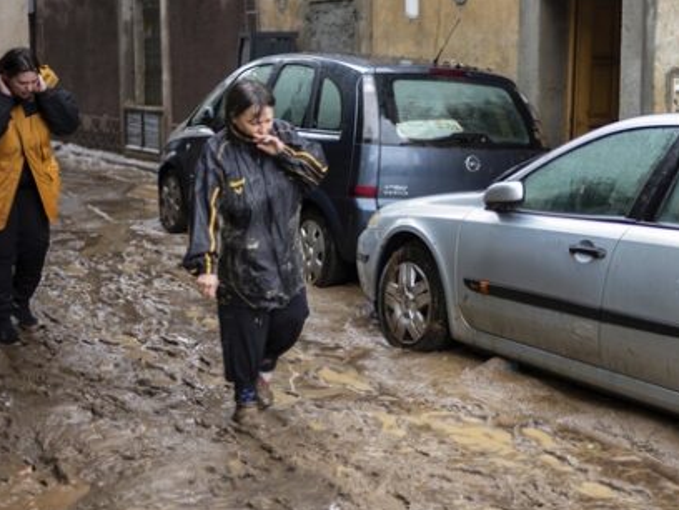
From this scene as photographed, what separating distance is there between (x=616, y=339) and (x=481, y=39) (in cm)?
667

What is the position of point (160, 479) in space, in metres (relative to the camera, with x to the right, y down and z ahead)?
(-0.68, 0.85, 4.94)

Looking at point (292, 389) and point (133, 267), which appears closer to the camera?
point (292, 389)

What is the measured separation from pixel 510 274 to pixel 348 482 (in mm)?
1706

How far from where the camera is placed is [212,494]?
4.77m

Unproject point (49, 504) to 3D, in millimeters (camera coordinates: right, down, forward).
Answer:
(-1066, 914, 4780)

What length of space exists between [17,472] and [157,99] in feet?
44.0

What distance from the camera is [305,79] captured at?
9.02 m

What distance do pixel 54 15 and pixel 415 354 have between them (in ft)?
48.5

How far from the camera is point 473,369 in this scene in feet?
21.2

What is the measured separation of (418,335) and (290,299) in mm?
1472

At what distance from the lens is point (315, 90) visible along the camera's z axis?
8.83 m

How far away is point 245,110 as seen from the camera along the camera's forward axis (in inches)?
213

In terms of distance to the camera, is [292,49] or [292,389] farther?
[292,49]

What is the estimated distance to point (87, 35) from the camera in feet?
63.3

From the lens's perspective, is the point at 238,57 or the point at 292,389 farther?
the point at 238,57

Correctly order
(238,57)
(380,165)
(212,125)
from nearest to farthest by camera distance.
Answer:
(380,165) → (212,125) → (238,57)

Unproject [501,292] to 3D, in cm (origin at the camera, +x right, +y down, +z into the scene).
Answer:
(78, 18, 622)

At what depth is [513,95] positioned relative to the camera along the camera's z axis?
8787 mm

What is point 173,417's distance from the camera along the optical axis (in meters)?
5.74

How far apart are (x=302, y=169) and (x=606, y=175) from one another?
55.6 inches

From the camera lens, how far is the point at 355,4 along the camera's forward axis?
44.0ft

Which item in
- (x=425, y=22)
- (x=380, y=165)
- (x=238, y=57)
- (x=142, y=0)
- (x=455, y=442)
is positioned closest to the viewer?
(x=455, y=442)
